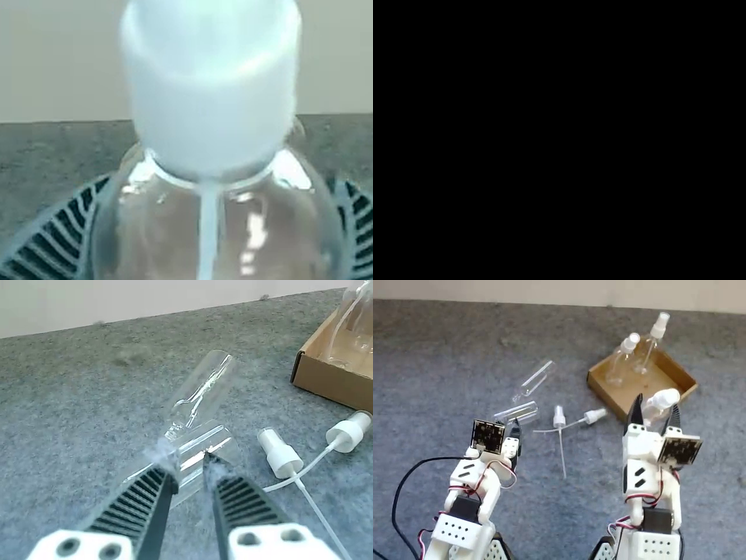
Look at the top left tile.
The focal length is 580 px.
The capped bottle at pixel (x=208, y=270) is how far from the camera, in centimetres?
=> Approximately 10.1 centimetres.
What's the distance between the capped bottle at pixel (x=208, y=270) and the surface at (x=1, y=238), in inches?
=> Around 11.9 inches, point to point.
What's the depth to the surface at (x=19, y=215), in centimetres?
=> Roughly 39.5 centimetres from the viewpoint.
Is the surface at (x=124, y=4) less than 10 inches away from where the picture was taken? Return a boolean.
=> False
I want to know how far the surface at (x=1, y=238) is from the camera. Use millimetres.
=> Depth: 375 millimetres.
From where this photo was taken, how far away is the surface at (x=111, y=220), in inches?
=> The depth is 4.4 inches.
